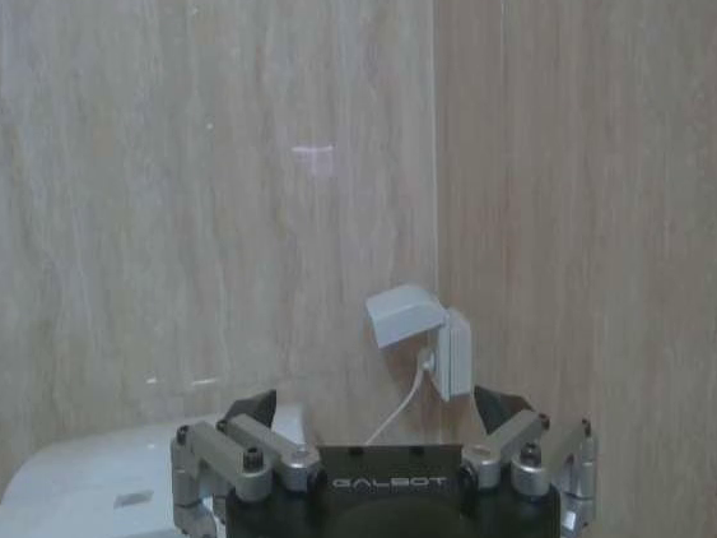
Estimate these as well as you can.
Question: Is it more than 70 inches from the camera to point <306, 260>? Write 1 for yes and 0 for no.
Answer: 0

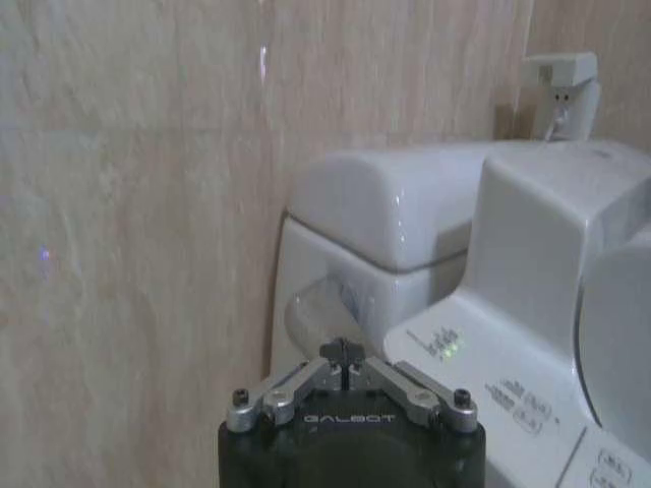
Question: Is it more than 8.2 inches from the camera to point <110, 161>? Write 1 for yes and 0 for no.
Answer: 1

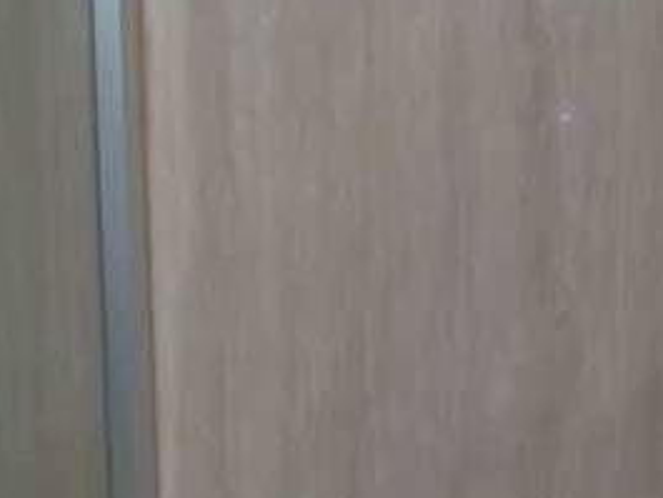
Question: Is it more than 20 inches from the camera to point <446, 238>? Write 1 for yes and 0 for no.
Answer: 1

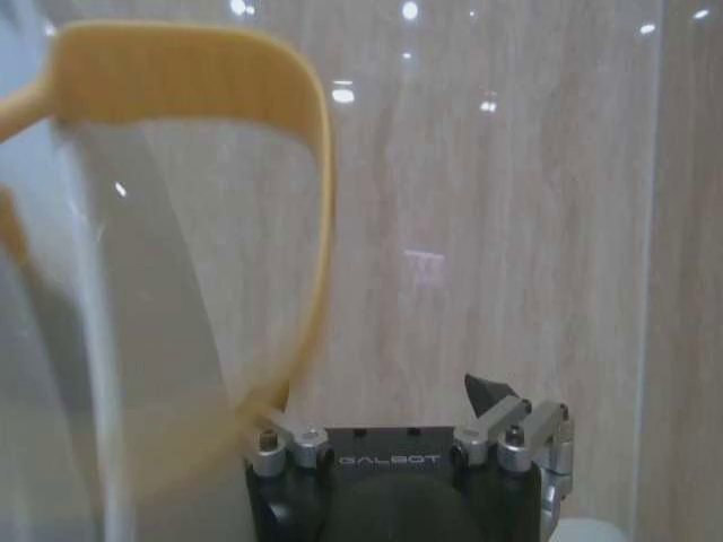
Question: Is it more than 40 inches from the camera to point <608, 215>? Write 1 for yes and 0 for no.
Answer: 0

